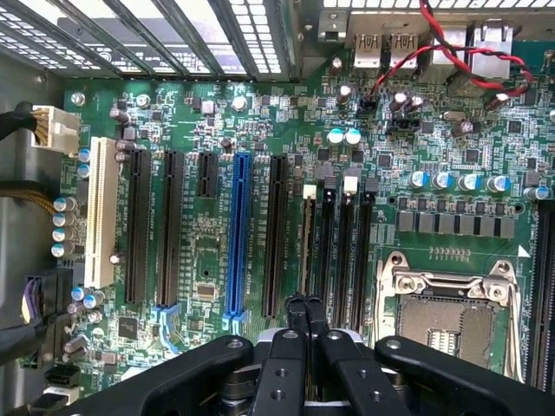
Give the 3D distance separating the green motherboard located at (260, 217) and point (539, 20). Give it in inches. 6.3 inches
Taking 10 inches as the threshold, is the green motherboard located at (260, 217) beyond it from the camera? No
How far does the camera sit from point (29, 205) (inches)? 7.6 inches
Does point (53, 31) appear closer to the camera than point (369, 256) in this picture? Yes
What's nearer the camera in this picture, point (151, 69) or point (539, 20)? Point (539, 20)
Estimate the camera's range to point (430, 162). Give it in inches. 7.3 inches
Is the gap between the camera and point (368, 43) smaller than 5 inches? No
